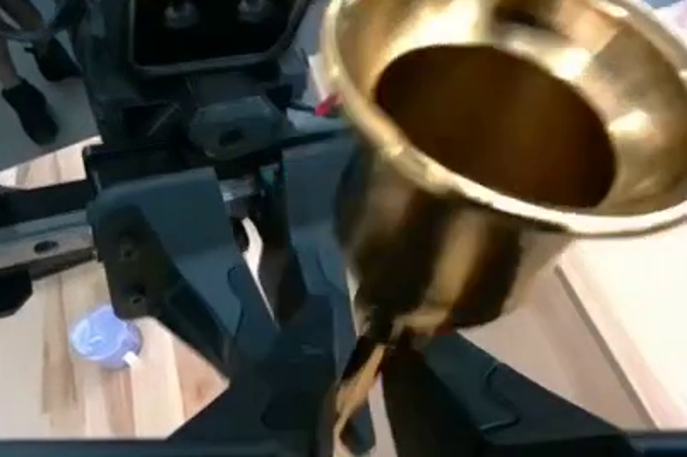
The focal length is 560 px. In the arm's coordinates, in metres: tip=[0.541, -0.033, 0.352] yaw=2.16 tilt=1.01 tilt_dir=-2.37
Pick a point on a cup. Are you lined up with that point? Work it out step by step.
Cup: pixel (519, 96)
Spot straight below the gripper: (366, 324)
Gap right in the image: about 0.034 m
Gap up in the image: about 0.023 m
Image right, in the arm's axes = (cos(yaw), sin(yaw)) = (cos(2.16), sin(2.16)) = (-0.556, 0.831)
Image up, in the arm's axes = (-sin(yaw), cos(yaw)) = (-0.831, -0.556)
Move = gap right * image right + gap up * image up = 0.034 * (-0.556, 0.831) + 0.023 * (-0.831, -0.556) = (-0.038, 0.015) m
New position = tip + move = (0.541, -0.033) + (-0.038, 0.015) = (0.503, -0.018) m
Length of the move = sqrt((-0.038)^2 + 0.015^2) = 0.041 m
Lined up (within 0.02 m)? 0.041 >= 0.02, so no
